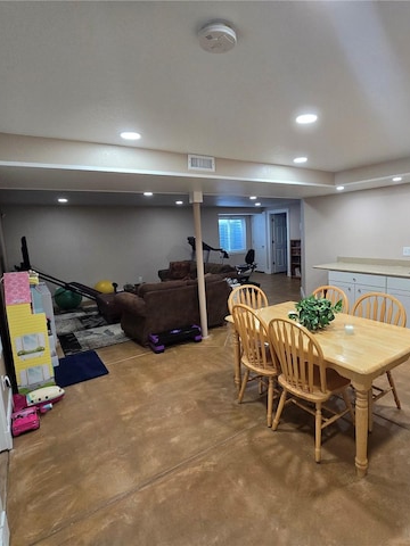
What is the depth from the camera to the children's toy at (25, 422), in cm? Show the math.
Opposite edges: (10, 427), (40, 417)
Real size across the line of sight ≈ 24.8 cm
Size in the image = √((40 − 10)² + (427 − 417)²) = 32 px
Focal length ≈ 310 px
Depth = focal length × real size / size in the image = 310 × 24.8 / 32 = 240.2 cm
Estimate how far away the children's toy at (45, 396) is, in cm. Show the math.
Opposite edges: (26, 399), (64, 391)
Real size across the line of sight ≈ 35.5 cm
Size in the image = √((64 − 26)² + (399 − 391)²) = 39 px
Depth = focal length × real size / size in the image = 310 × 35.5 / 39 = 282.2 cm
